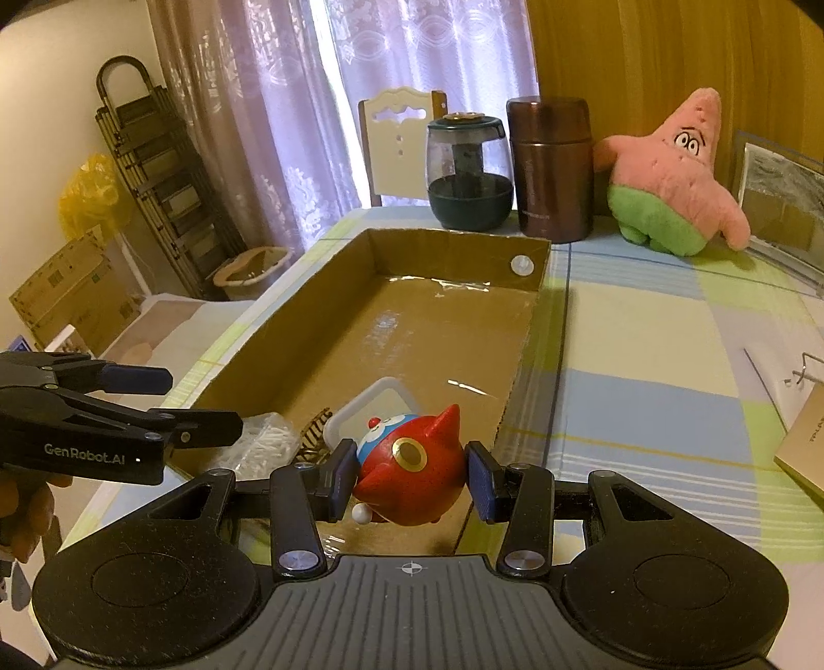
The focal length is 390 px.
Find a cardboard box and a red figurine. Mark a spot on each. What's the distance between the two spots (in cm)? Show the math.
Cardboard box: pixel (433, 310), depth ~ 39.9 cm
Red figurine: pixel (413, 471), depth ~ 11.7 cm
Difference across the image ~ 8.7 cm
Depth difference = 39.9 - 11.7 = 28.2 cm
Total distance = sqrt(difference across the image**2 + depth difference**2) = sqrt(8.7**2 + 28.2**2) = 29.5 cm
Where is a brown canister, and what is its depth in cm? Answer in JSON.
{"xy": [550, 136], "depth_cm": 39.3}
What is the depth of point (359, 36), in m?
1.07
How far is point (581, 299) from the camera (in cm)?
37.7
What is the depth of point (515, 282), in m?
0.40
